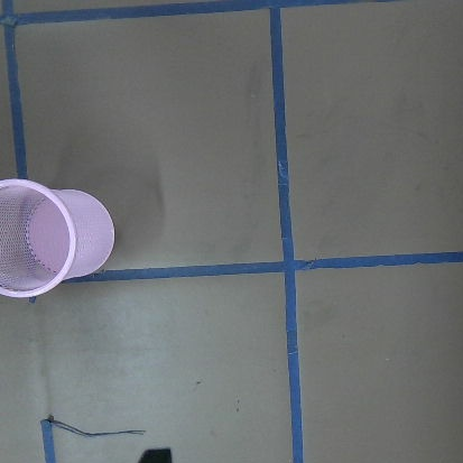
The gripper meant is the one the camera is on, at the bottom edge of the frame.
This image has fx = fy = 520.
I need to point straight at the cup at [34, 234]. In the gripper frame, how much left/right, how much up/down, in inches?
10.0 left; 2.1 up
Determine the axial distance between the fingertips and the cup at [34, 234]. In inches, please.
13.4
